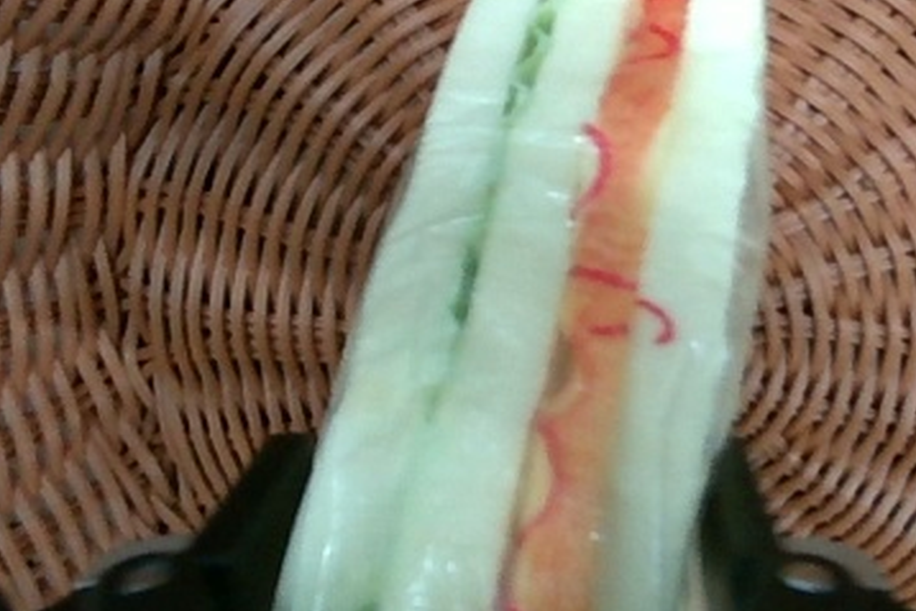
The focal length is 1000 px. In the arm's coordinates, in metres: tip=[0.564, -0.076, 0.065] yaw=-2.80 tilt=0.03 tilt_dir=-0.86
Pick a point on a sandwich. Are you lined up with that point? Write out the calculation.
Sandwich: at (541, 377)
Where the gripper would land: (511, 476)
Gap right in the image ≈ 0.006 m
Gap up in the image ≈ 0.024 m
Image right, in the arm's axes = (cos(yaw), sin(yaw)) = (cos(-2.80), sin(-2.80)) = (-0.942, -0.335)
Image up, in the arm's axes = (-sin(yaw), cos(yaw)) = (0.335, -0.942)
Move = gap right * image right + gap up * image up = 0.006 * (-0.942, -0.335) + 0.024 * (0.335, -0.942) = (0.002, -0.025) m
Goal = tip + move = (0.564, -0.076) + (0.002, -0.025) = (0.566, -0.101) m
Length of the move = sqrt(0.002^2 + (-0.025)^2) = 0.025 m
Lined up (within 0.02 m)? 0.025 >= 0.02, so no
